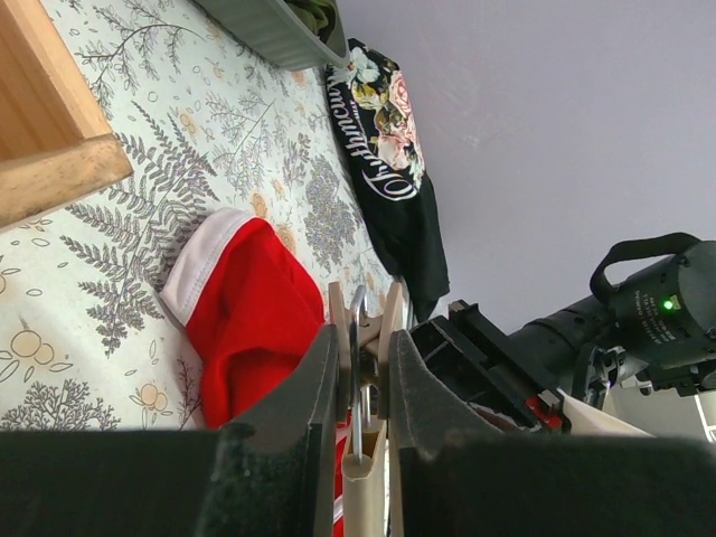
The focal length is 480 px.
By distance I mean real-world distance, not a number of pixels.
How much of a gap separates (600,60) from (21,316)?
2.398ft

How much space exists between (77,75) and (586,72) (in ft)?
2.250

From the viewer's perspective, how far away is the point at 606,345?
278 millimetres

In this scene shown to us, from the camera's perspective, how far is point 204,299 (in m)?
0.257

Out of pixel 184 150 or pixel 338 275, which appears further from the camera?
pixel 338 275

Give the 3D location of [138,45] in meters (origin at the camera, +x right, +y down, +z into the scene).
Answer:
(-0.132, -0.134, 0.292)

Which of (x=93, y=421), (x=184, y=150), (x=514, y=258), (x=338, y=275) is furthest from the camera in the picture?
(x=514, y=258)

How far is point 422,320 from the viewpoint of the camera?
28.06 inches

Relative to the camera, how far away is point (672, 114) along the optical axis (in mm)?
677

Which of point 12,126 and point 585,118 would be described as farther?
point 585,118

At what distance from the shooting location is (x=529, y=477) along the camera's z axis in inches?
1.23

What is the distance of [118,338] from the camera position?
0.718 feet

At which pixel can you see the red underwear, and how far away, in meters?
(248, 312), 0.257 meters

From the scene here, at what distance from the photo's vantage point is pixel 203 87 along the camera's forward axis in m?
0.347

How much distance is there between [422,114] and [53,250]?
0.613 meters

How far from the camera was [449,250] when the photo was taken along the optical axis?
848 mm

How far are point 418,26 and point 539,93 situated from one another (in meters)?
0.199

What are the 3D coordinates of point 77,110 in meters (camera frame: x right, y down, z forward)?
(-0.094, -0.053, 0.163)
